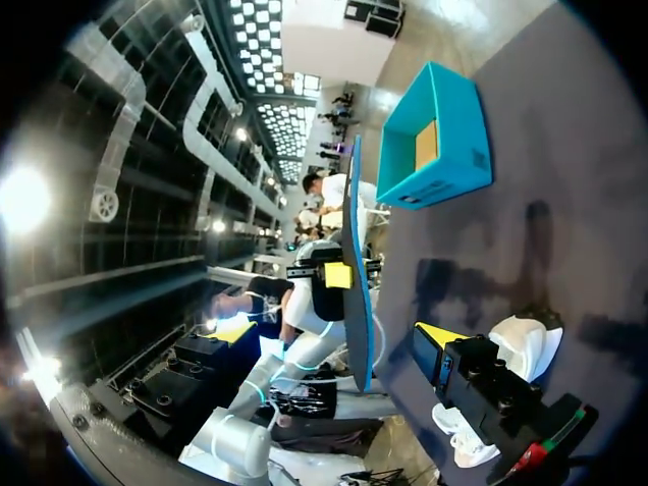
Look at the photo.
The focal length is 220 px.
Q: How far from the camera would you say the insole near (354, 254) is? Reply in plain English.
A: 0.19m or so.
Q: So which is further, the point at (504, 237) or the point at (343, 92)? Reply in plain English.
A: The more distant is the point at (343, 92).
Q: What distance is there between the point at (393, 237) and the insole near (354, 254)? Reply in plain English.
A: Looks like 0.68m.
Q: What's the z-distance of the point at (249, 196) from the camera? Reply in plain English.
A: 7.57m or so.
Q: Range to the point at (228, 361)? Reply in plain English.
A: Approximately 0.08m.
Q: I'd like to know which is nearer the camera: the point at (393, 237) or the point at (309, 87). Reply in plain English.
A: The point at (393, 237) is closest.
Q: Estimate the distance between the camera and the point at (251, 228). Reply in plain English.
A: About 7.65m from the camera.
